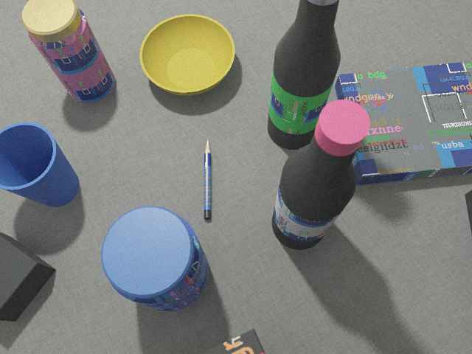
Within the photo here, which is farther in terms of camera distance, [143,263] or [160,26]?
[160,26]

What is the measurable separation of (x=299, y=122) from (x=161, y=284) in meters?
0.217

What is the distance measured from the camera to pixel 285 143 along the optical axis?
483mm

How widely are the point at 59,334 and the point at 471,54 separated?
1.952 ft

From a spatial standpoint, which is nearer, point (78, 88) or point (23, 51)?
point (78, 88)

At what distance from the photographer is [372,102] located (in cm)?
48.5

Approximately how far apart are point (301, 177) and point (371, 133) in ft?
0.659

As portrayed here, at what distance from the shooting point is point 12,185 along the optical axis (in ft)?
1.405

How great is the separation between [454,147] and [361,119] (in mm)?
272

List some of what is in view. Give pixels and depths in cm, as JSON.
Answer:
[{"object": "cup", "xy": [30, 161], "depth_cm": 46.0}, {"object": "bowl", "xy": [187, 54], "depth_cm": 54.5}]

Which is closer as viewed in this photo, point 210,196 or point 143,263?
point 143,263

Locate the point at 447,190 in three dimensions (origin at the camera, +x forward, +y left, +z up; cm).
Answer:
(47.3, -24.1, -1.6)

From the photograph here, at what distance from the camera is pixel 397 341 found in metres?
0.416

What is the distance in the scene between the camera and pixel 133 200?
476mm

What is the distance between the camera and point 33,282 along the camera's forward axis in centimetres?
42.1

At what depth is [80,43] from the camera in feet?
1.417

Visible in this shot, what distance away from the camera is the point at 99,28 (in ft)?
1.867

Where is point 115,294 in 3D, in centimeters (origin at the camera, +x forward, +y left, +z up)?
(43.8, 12.7, -12.4)
